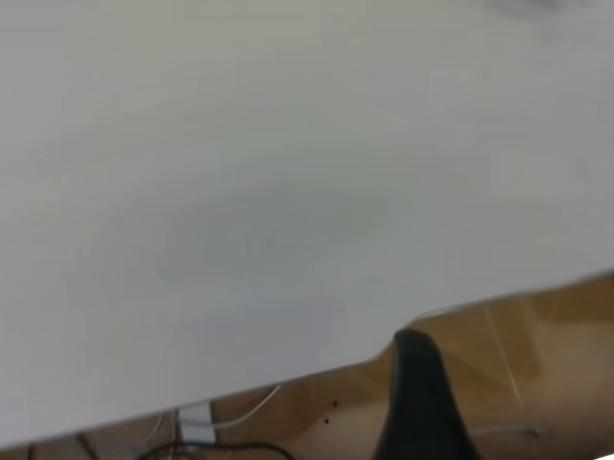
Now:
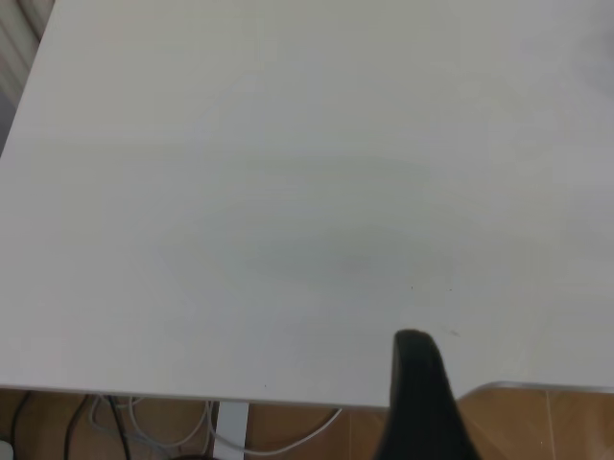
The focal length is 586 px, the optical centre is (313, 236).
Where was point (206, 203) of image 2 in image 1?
[89, 218]
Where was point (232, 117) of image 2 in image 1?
[89, 117]
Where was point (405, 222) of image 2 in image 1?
[301, 181]
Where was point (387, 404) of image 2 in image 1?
on the gripper
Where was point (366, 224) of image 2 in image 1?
[263, 194]
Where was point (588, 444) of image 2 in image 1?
[523, 318]
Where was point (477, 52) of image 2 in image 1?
out of view
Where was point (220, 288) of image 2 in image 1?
[131, 303]
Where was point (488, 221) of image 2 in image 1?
[380, 158]
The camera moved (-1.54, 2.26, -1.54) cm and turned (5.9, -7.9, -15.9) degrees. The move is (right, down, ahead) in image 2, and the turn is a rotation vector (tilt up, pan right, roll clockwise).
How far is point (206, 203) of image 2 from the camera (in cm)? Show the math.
In image 1: (89, 218)
Lens distortion: small
Without the rotation = (89, 218) rotated by (-5.9, 7.9, 15.9) degrees = (182, 230)
Shift in y = 230 − 203 = 27 px
Pixels from centre = 230 − 236 = -6 px
Depth = (focal length × move down − pixels from centre × move ahead) ÷ shift = (586 × 2.26 − (-6) × (-1.54)) ÷ 27 = (1324.36 − 9.24) ÷ 27 = 1315.12 ÷ 27 = 48.7 cm
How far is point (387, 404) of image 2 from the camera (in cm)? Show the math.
In image 1: it moves with the camera, so can't triangulate
Estimated depth ≈ 9.5 cm
